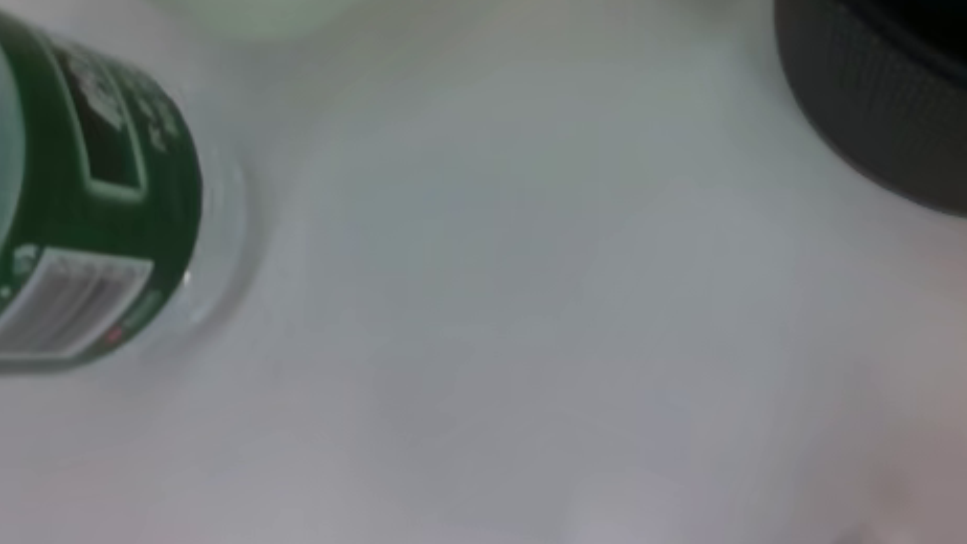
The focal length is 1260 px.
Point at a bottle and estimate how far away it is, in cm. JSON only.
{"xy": [65, 208], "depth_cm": 18.6}
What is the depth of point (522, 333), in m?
0.241
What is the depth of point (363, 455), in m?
0.241
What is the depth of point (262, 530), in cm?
24.1
